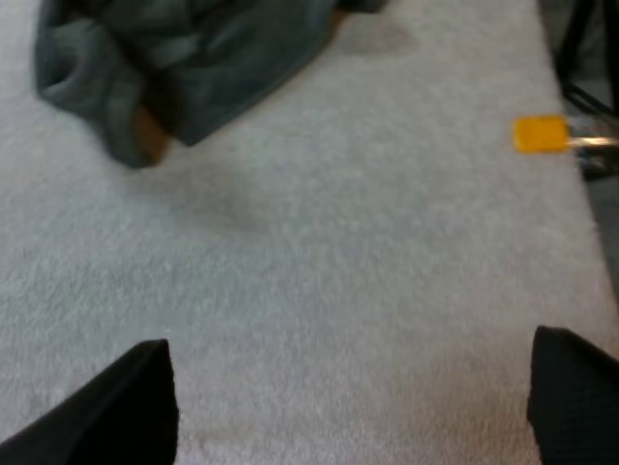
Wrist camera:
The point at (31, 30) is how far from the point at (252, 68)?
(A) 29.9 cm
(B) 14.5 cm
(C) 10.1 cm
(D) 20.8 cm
(D) 20.8 cm
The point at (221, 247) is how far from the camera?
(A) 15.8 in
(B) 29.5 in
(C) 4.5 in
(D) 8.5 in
(A) 15.8 in
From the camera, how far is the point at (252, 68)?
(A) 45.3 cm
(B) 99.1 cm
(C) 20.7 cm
(A) 45.3 cm
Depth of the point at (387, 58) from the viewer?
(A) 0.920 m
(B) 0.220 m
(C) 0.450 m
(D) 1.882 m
(C) 0.450 m
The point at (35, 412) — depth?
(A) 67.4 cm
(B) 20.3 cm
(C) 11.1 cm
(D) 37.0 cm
(D) 37.0 cm
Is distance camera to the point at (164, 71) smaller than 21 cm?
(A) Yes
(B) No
(B) No
